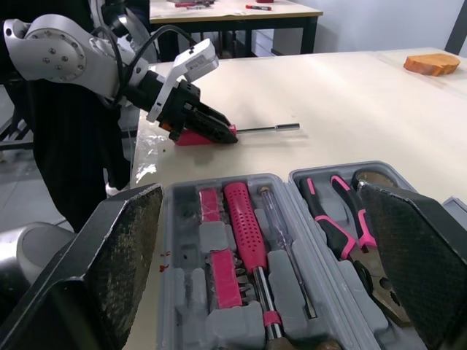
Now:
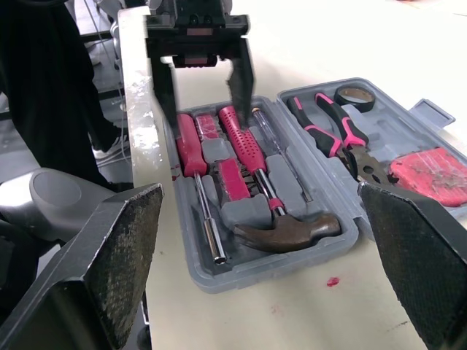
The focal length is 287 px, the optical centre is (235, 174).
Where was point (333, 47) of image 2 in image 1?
[354, 119]
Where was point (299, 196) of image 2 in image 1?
[301, 311]
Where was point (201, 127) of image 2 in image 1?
[203, 205]
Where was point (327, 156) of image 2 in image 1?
[339, 258]
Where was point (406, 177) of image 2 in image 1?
hidden
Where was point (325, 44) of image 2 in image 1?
[346, 116]
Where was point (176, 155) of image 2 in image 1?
[170, 238]
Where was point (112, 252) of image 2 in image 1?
on the gripper
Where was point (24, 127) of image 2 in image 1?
[43, 163]
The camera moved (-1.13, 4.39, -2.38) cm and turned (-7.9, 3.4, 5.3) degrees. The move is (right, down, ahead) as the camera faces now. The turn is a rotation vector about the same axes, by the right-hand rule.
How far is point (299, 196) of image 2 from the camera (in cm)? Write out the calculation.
Match in image 1: (301, 311)
Lens distortion: small
Corrected for the turn = (301, 311) rotated by (7.9, -3.4, -5.3) degrees = (290, 258)
Disparity in y = 258 − 196 = 62 px
Pixels from centre = 258 − 174 = 84 px
Depth = (focal length × move down − pixels from centre × move ahead) / disparity = (287 × 4.39 − 84 × (-2.38)) / 62 = (1259.93 − (-199.92)) / 62 = 1459.85 / 62 = 23.5 cm
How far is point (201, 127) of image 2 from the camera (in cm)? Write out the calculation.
Match in image 1: (203, 205)
Lens distortion: small
Corrected for the turn = (203, 205) rotated by (7.9, -3.4, -5.3) degrees = (187, 169)
Disparity in y = 169 − 127 = 42 px
Pixels from centre = 169 − 174 = -5 px
Depth = (focal length × move down − pixels from centre × move ahead) / disparity = (287 × 4.39 − (-5) × (-2.38)) / 42 = (1259.93 − 11.9) / 42 = 1248.03 / 42 = 29.7 cm
